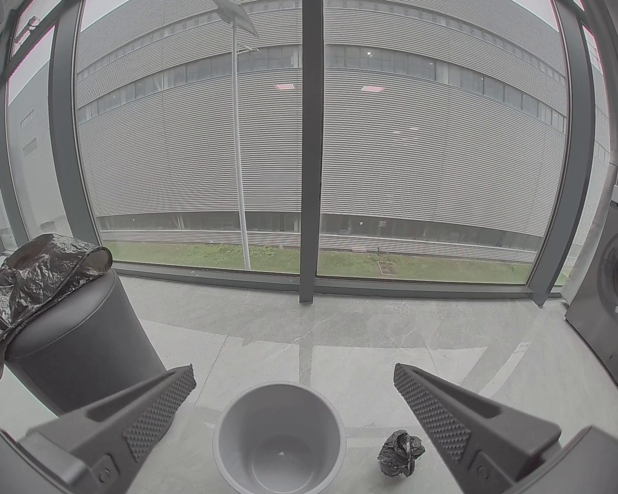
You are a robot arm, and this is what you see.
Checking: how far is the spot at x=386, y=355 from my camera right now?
About 71.4 cm.
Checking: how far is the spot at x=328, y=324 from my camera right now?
About 85.2 cm.
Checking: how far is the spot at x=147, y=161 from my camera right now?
About 91.1 cm.
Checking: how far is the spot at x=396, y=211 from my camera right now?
About 101.5 cm.
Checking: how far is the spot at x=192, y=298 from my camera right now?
About 93.5 cm.
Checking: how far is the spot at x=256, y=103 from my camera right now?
About 80.9 cm.
